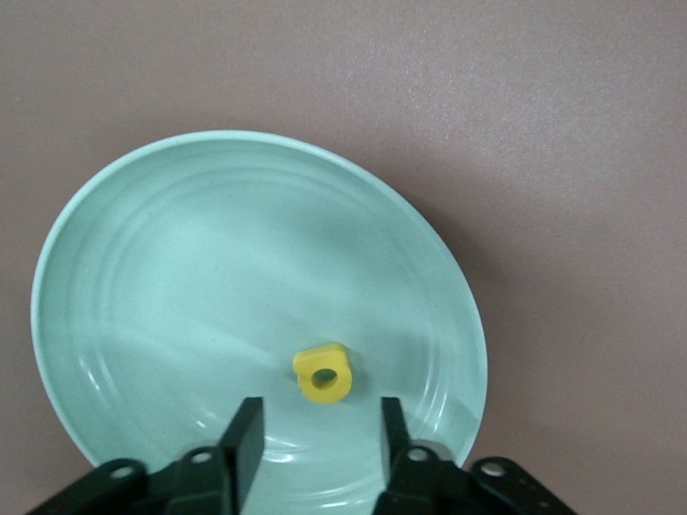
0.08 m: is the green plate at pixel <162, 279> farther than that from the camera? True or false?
true

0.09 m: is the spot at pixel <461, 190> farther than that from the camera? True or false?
true

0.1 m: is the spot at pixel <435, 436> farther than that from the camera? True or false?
true

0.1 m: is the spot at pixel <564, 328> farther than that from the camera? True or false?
true

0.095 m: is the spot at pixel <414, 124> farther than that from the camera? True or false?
true

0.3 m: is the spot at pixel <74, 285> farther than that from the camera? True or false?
false

